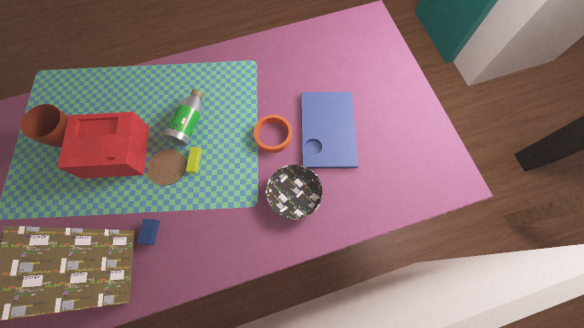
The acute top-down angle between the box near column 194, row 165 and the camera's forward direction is 5°.
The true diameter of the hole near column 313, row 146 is 4.2 cm.
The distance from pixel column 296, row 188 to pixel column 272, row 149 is 10.6 cm.
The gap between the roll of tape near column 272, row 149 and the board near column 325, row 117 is 2.4 cm.
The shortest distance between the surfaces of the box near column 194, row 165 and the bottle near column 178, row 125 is 0.9 cm.
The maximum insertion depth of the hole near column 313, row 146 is 1.1 cm.
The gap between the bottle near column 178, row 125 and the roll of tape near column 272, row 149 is 13.8 cm.
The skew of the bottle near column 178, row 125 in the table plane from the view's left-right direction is 73°.
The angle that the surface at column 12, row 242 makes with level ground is 52°.
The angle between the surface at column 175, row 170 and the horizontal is 0°.
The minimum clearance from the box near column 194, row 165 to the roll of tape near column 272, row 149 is 13.2 cm.
